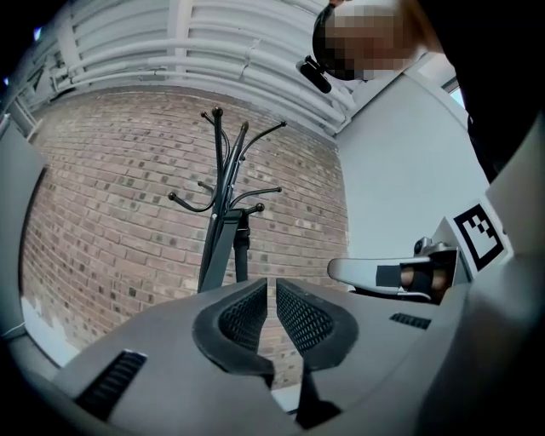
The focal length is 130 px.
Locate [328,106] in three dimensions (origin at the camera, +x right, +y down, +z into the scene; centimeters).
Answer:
(49.0, -96.0, 86.1)

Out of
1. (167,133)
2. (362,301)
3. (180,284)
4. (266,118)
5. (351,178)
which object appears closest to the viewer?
(362,301)

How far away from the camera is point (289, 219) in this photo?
76.3 centimetres

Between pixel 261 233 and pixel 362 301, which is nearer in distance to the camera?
pixel 362 301

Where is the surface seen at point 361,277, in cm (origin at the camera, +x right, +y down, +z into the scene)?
(8.1, 5.5, 9.6)

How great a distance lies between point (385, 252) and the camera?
2.180ft

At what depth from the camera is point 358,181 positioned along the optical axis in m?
0.965

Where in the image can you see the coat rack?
(223, 170)

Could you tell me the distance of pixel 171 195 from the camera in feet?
0.890

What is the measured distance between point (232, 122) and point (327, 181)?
876 millimetres

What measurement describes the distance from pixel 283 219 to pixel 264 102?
3.707 ft

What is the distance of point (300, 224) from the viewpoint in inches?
30.80

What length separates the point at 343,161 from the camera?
115.4 cm

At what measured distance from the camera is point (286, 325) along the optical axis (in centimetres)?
8.6

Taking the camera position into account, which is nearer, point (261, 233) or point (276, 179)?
point (261, 233)

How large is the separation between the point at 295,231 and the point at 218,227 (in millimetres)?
529

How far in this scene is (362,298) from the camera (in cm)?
6.3

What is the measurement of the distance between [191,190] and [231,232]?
48.5 cm
